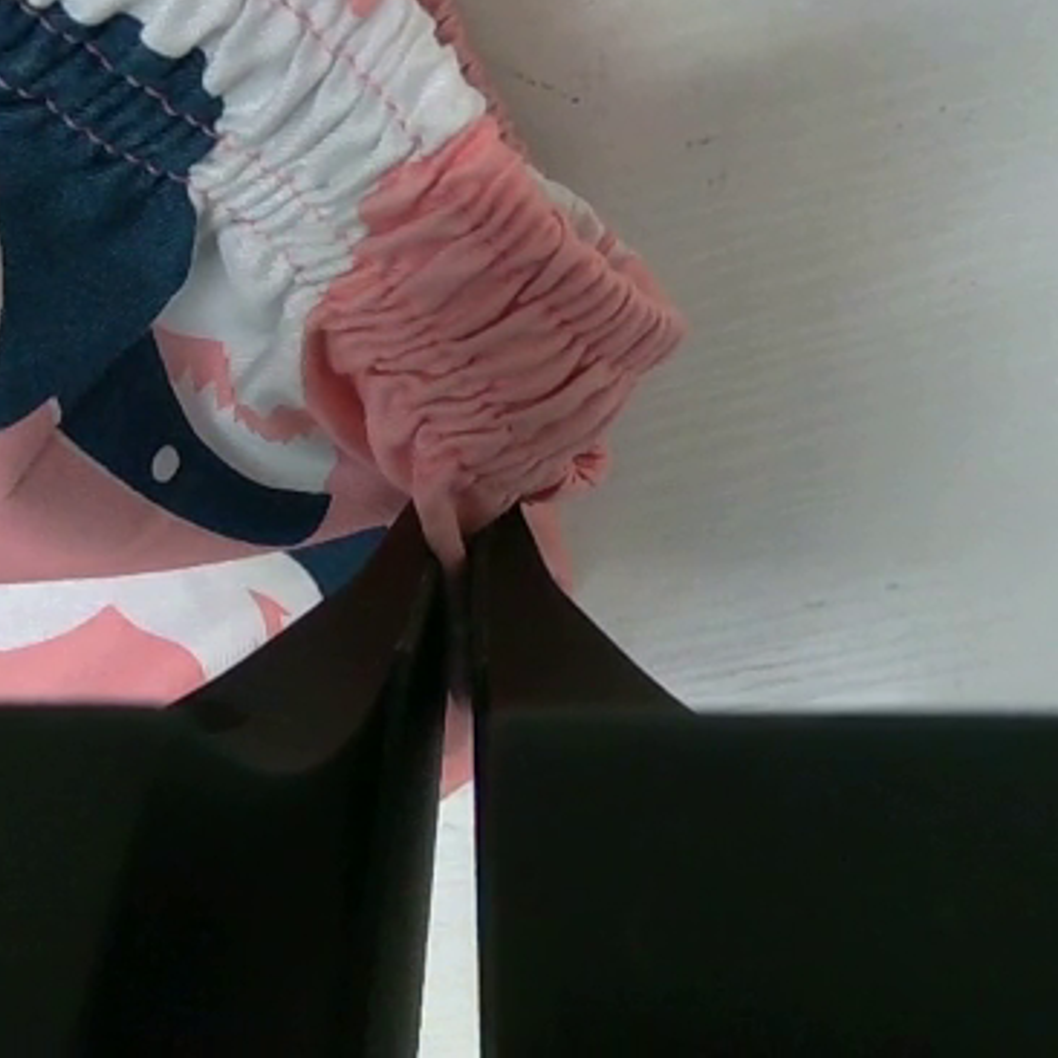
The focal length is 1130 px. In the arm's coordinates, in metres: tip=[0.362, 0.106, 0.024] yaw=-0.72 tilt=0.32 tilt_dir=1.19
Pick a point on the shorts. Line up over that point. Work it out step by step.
Shorts: at (169, 44)
Where the gripper would land: (480, 440)
Error right in the image ≈ -0.027 m
Error up in the image ≈ 0.064 m
Image right, in the arm's axes = (cos(yaw), sin(yaw)) = (cos(-0.72), sin(-0.72)) = (0.752, -0.659)
Image up, in the arm's axes = (-sin(yaw), cos(yaw)) = (0.659, 0.752)
Move = error right × image right + error up × image up = -0.027 × (0.752, -0.659) + 0.064 × (0.659, 0.752) = (0.022, 0.066) m
New position = tip + move = (0.362, 0.106) + (0.022, 0.066) = (0.384, 0.172) m
Distance to move = √(0.022² + 0.066²) = 0.070 m
Lined up already (within 0.02 m)? 0.070 ≥ 0.02, so no
